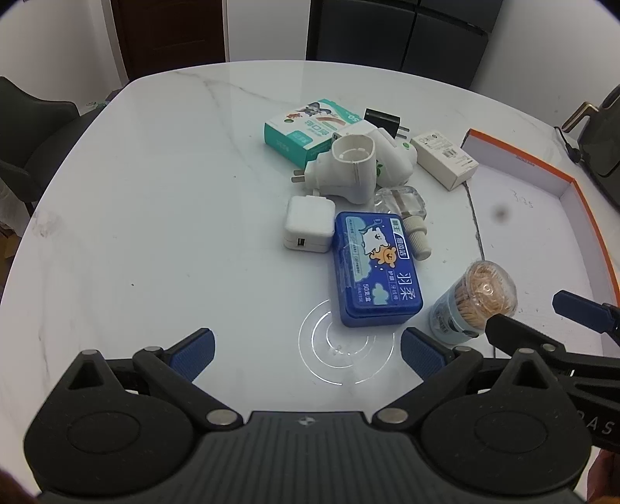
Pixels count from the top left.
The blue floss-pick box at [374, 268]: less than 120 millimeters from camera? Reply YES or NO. NO
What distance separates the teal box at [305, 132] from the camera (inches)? 10.9 inches
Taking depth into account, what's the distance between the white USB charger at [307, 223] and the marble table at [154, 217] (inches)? 5.8 inches
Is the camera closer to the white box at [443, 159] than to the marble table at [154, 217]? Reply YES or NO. NO
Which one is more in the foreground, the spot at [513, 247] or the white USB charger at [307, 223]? the white USB charger at [307, 223]
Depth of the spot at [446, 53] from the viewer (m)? 0.947 meters
